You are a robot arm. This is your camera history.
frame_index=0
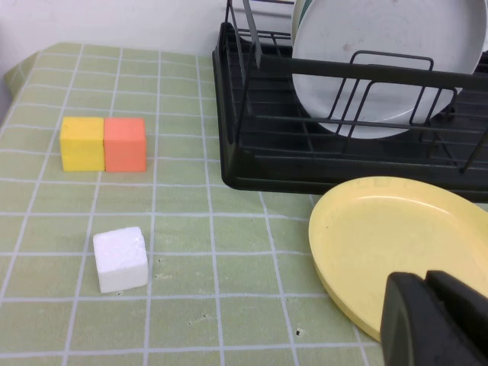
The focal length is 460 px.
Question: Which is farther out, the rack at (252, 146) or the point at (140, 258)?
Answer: The rack at (252, 146).

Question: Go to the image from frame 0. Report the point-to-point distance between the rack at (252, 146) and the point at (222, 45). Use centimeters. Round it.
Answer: Roughly 24 centimeters.

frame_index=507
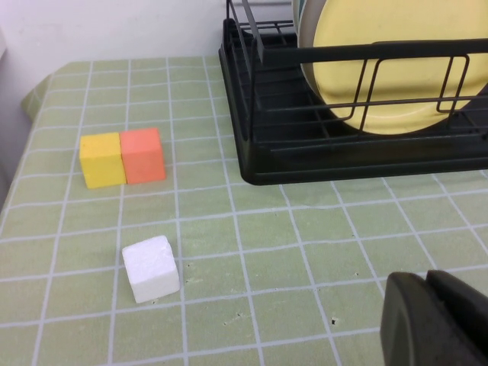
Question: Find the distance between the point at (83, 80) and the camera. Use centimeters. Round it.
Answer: Roughly 64 centimeters.

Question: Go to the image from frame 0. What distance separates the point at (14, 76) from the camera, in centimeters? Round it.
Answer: Roughly 63 centimeters.

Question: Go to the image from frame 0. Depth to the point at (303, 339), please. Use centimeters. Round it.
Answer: Roughly 34 centimeters.

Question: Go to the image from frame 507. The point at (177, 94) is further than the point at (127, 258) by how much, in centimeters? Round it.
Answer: Roughly 26 centimeters.

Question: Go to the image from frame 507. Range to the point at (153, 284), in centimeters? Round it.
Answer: Roughly 35 centimeters.

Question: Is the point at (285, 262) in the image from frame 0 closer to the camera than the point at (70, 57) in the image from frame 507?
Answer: Yep.

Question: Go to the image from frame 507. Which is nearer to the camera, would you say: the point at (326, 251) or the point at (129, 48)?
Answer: The point at (326, 251).

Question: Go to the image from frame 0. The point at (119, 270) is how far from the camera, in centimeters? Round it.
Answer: Roughly 34 centimeters.

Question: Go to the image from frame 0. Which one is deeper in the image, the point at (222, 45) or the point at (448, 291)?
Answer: The point at (222, 45).

